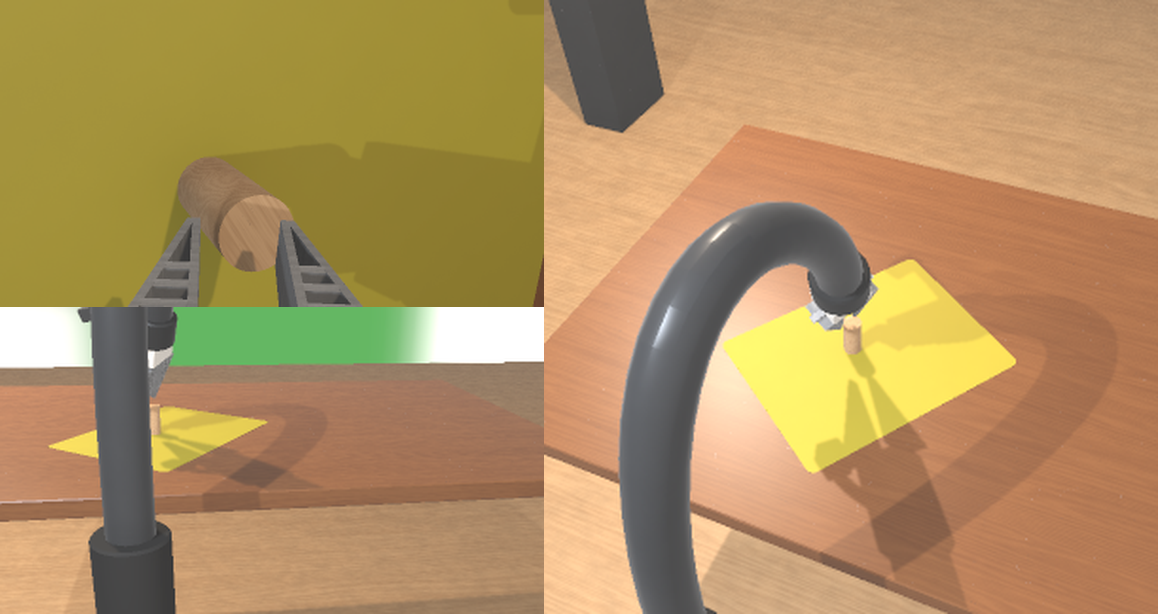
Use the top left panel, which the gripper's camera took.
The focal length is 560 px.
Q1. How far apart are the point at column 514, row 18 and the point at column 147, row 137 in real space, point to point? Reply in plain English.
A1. Best guess: 176 millimetres.

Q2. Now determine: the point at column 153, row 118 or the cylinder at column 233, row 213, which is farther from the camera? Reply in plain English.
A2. The point at column 153, row 118 is the farther one.

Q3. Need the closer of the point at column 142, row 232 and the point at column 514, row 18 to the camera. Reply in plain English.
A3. The point at column 142, row 232 is nearer the lens.

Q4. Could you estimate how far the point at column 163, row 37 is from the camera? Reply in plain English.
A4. About 206 millimetres.

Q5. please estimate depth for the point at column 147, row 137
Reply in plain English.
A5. It's about 212 millimetres away.

